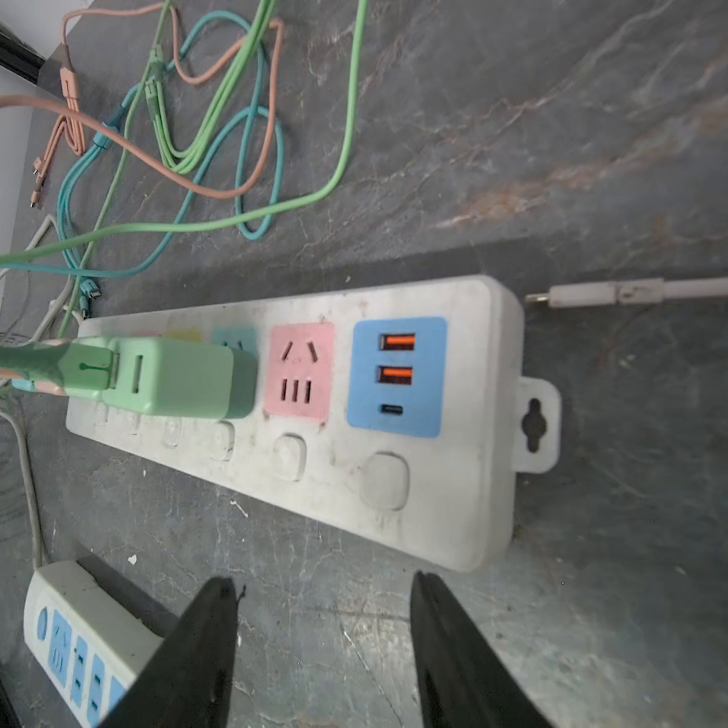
### Would cropping away the left half of the photo leave the small white blue-socketed power strip at 88,643 in it?
No

### For a viewer looking at a mirror reflection of this photo, which item sits on the left-hand side, the free pink socket or the small white blue-socketed power strip at 88,643?
The free pink socket

